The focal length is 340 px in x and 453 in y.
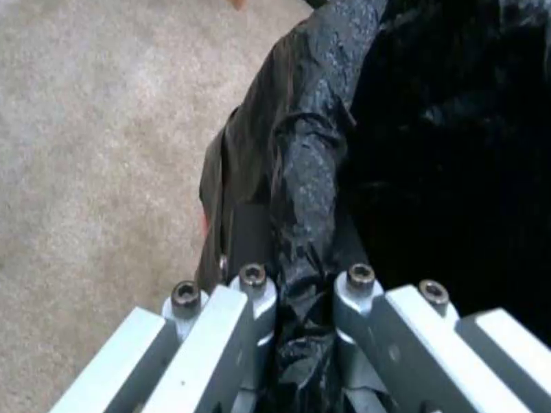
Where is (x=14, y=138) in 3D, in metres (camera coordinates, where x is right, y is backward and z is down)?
(-0.332, -0.405, -0.064)

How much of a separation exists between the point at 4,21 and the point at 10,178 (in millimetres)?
221

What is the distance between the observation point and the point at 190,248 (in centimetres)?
47.8

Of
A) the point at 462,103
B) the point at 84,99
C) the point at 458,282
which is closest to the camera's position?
the point at 462,103

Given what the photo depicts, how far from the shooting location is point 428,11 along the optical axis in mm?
165

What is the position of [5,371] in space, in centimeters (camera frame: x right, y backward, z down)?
(-25.8, -30.6, 11.8)

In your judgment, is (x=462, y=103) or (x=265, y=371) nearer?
(x=265, y=371)

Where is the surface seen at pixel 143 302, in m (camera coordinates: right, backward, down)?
(-0.163, -0.407, 0.088)

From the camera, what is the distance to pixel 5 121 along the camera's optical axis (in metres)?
0.408

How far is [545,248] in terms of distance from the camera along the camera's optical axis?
8.27 inches

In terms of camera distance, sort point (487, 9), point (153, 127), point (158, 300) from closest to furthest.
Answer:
point (487, 9)
point (158, 300)
point (153, 127)

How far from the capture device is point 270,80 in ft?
0.436

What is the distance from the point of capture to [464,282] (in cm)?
24.2

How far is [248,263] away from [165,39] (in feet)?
2.122

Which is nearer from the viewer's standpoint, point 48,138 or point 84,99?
point 48,138

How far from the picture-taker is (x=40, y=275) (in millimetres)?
357

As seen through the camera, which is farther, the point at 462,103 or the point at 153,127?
the point at 153,127

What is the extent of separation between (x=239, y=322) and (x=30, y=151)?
0.454 m

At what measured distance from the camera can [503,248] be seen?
229mm

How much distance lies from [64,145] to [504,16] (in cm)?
48.1

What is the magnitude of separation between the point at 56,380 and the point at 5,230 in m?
0.141

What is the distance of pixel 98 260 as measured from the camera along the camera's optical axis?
398 millimetres

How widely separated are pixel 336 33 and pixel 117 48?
564mm
